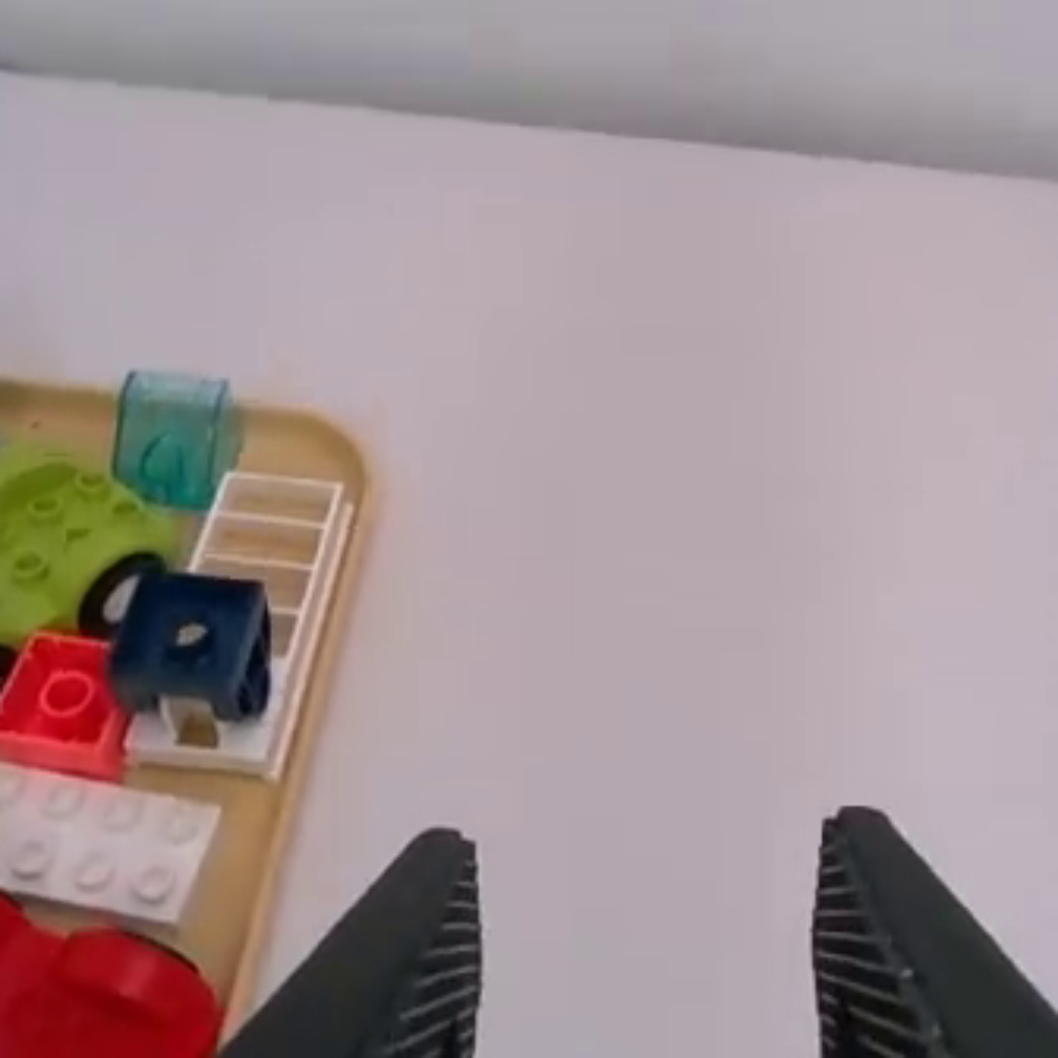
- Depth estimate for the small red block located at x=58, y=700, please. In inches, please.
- 13in.
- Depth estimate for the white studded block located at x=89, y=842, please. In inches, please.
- 12in.
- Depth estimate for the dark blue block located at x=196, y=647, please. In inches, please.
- 12in.
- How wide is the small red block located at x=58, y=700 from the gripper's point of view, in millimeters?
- 33mm.
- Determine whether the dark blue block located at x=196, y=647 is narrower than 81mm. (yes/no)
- Yes.
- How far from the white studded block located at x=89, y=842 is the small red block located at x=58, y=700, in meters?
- 0.04m.
